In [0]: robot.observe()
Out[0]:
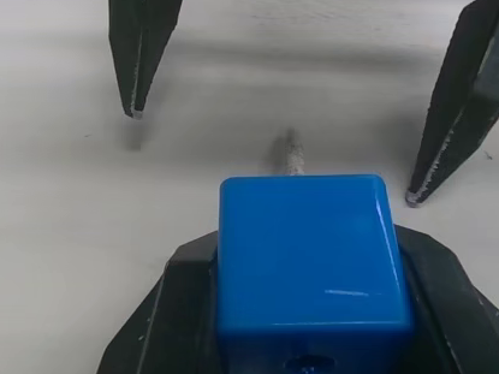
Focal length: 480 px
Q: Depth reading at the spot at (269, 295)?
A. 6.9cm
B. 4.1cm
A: A
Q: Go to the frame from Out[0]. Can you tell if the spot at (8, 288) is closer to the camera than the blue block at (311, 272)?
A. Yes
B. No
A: B
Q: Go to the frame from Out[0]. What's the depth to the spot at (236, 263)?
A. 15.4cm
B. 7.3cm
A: B
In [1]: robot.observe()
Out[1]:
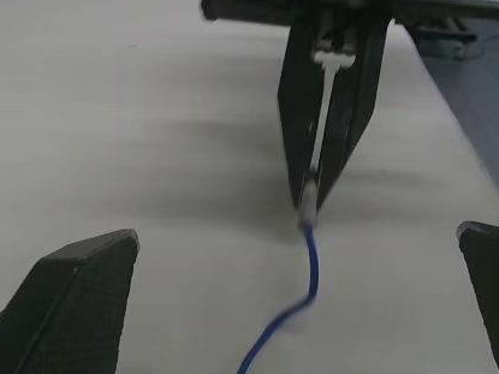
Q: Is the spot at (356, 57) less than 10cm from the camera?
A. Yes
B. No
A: B
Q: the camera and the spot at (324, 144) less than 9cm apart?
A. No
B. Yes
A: A
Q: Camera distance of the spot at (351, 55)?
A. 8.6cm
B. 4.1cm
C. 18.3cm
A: C
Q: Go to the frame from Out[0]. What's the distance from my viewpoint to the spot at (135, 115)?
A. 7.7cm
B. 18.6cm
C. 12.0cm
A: C
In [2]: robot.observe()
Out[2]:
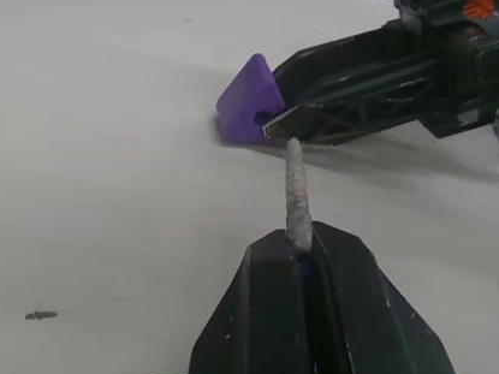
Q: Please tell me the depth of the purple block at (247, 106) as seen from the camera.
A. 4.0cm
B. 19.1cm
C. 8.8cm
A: B
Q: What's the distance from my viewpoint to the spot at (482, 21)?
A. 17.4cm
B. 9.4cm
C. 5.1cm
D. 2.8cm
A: A
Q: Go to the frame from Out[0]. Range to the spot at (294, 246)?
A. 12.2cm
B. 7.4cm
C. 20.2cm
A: B
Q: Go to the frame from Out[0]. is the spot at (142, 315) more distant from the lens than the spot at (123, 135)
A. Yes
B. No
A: B
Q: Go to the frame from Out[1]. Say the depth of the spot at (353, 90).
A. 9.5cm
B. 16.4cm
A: B
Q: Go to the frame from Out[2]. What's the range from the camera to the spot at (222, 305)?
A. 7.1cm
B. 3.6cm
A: A
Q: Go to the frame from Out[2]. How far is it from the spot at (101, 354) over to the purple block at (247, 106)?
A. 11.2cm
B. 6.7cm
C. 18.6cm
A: A
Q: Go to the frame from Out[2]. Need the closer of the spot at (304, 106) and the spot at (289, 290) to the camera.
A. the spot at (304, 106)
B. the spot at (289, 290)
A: B
